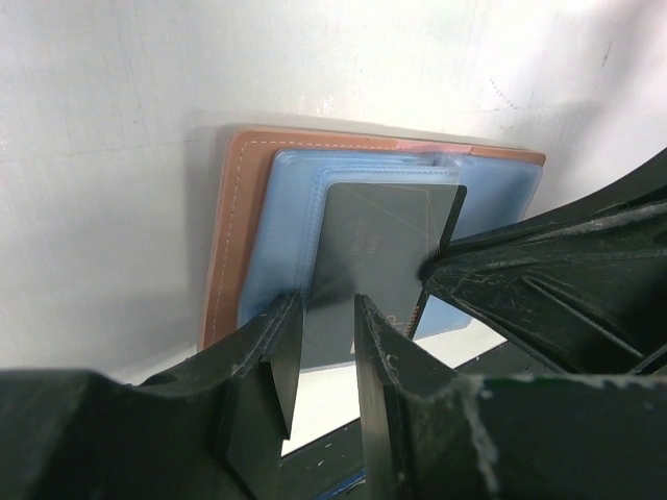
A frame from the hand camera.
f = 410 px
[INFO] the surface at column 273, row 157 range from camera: 12.0 centimetres
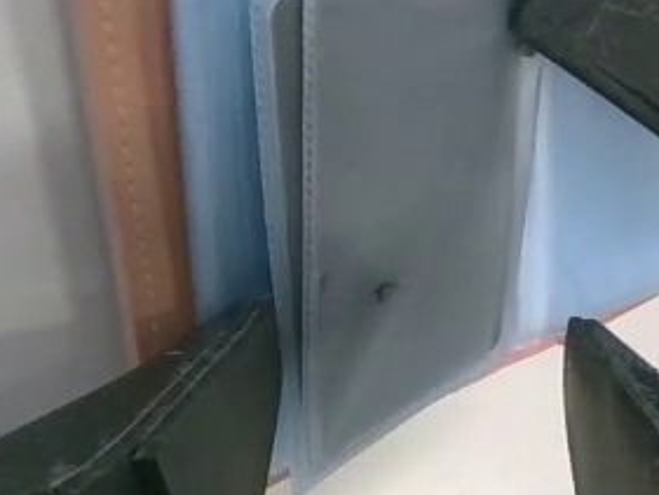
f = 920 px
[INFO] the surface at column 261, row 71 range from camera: 14.3 centimetres
